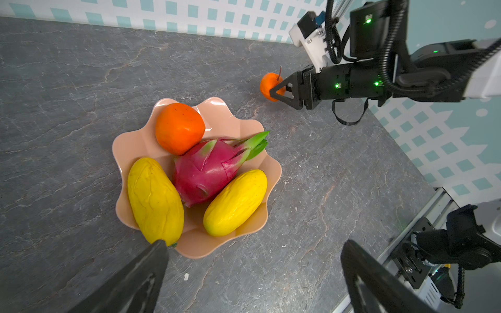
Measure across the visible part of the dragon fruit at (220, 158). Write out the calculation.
Actual span ~ 6.4 cm
Edge pixels: (209, 139), (233, 178)
Span in pixels = sqrt((233 - 209)**2 + (178 - 139)**2) = 46 px
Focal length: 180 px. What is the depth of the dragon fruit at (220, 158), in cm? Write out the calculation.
Depth = focal length * actual span / span in pixels = 180 * 6.4 / 46 = 25.0 cm
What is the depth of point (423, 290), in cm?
37.2
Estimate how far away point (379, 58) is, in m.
0.251
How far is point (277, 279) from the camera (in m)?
0.290
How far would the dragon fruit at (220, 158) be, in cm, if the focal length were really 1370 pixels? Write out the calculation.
Depth = focal length * actual span / span in pixels = 1370 * 6.4 / 46 = 190.6 cm
